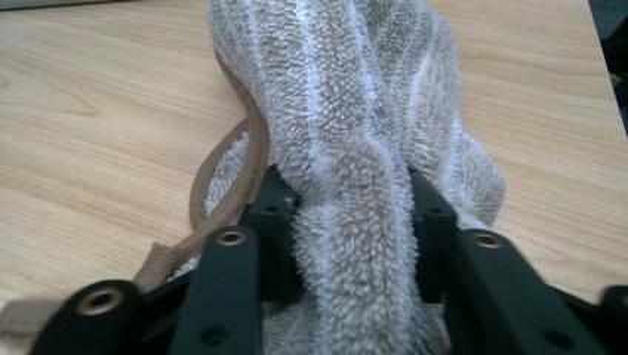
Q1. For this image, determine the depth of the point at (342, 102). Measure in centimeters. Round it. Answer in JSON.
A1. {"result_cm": 8}

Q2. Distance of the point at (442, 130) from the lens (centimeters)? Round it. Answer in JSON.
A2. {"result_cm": 11}

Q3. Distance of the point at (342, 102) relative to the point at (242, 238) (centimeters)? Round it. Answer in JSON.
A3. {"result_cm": 4}

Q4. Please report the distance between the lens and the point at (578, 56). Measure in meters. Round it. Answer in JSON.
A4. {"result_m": 0.17}

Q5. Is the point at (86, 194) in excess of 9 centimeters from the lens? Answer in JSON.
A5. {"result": true}

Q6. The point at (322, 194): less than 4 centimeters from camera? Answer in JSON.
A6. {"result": false}

